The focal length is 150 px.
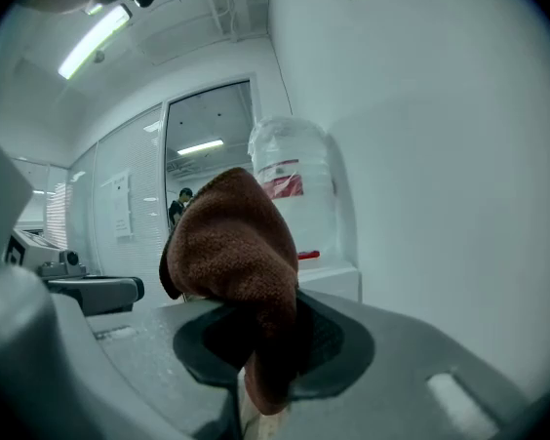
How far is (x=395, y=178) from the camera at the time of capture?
19.8 cm

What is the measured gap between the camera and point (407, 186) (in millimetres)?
176

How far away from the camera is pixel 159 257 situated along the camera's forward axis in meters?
1.100

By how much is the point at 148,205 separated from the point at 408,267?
164.0cm

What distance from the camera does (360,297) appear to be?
0.351 m

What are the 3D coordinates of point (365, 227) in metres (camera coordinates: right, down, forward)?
(0.214, 0.020, 0.318)

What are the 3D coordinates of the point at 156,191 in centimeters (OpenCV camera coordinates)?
(-104.5, -24.2, 108.6)

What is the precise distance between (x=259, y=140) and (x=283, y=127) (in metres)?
0.075

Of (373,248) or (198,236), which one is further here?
(373,248)

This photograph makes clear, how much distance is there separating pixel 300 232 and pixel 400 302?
0.878 ft

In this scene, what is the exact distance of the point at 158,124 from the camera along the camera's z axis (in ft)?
3.524

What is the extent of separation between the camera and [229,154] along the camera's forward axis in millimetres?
3694

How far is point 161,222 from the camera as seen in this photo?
3.582ft

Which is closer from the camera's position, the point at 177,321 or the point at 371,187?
the point at 177,321

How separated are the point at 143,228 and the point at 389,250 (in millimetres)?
1659

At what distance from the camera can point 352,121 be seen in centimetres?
27.4

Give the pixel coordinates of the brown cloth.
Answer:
(232, 247)
